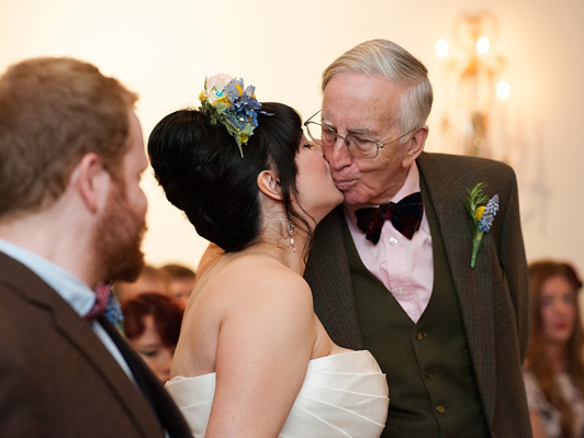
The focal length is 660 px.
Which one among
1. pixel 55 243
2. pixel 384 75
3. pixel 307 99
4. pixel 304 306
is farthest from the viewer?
pixel 307 99

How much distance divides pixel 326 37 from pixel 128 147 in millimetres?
4309

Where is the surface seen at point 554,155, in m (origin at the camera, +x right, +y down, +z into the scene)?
(2.14, -0.52, 5.37)

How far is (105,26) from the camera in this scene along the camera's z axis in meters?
5.15

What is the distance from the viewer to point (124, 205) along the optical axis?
116 centimetres

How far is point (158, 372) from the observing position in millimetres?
3732

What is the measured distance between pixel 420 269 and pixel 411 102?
24.1 inches

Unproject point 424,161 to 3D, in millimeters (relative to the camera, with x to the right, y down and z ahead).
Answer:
(524, -226, 2623)

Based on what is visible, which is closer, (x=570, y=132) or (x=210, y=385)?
(x=210, y=385)

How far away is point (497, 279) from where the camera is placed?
8.27 feet

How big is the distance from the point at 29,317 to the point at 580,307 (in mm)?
4287

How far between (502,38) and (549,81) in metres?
0.52

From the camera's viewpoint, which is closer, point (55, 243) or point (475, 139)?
point (55, 243)

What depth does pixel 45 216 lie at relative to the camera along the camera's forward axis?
1084 millimetres

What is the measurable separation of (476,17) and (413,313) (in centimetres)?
373

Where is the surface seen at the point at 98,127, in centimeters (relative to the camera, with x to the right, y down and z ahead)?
(-32, -15, 111)

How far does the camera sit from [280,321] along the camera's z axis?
1651mm

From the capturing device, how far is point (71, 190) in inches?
43.1

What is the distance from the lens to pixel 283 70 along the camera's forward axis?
5.27m

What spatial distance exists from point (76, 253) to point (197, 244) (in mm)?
4269

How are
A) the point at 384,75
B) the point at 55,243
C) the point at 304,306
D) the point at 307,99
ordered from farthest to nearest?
the point at 307,99
the point at 384,75
the point at 304,306
the point at 55,243

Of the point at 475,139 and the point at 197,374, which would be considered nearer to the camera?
the point at 197,374

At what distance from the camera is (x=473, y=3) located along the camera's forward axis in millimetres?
5382
